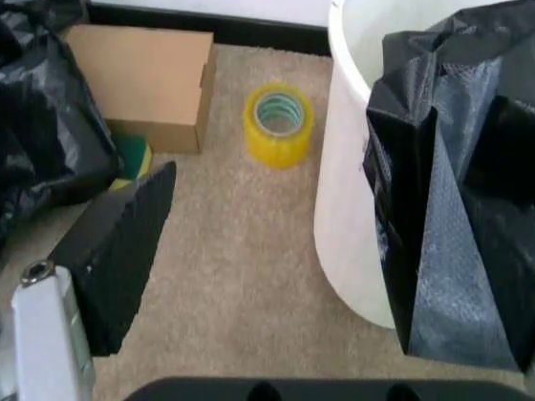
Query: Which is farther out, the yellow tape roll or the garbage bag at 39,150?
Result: It's the yellow tape roll.
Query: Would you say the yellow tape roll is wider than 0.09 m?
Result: yes
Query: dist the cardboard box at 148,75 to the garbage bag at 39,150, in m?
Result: approx 0.194 m
